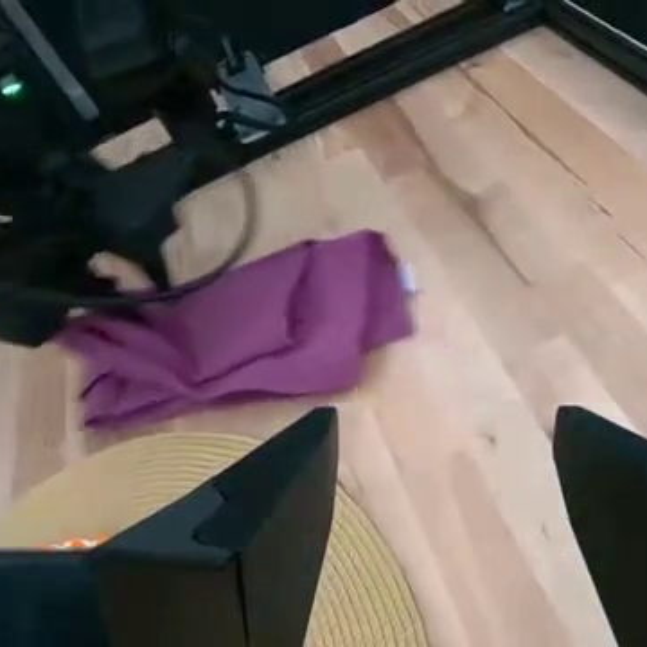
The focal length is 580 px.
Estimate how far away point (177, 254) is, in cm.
53.4
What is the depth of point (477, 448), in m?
0.34
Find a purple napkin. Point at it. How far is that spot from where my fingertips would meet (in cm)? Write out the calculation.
Where the fingertips would meet: at (442, 425), depth ~ 10.9 cm
Purple napkin: at (268, 335), depth ~ 42.0 cm
Forward = object depth - fingertip depth = 42.0 - 10.9 = 31.1 cm
Right of the fingertips ~ -9.5 cm
Down from the fingertips ~ -1.2 cm
Straight-line distance = sqrt(forward**2 + right**2 + down**2) = sqrt(31.1**2 + (-9.5)**2 + (-1.2)**2) = 32.5 cm
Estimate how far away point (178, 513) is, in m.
0.06
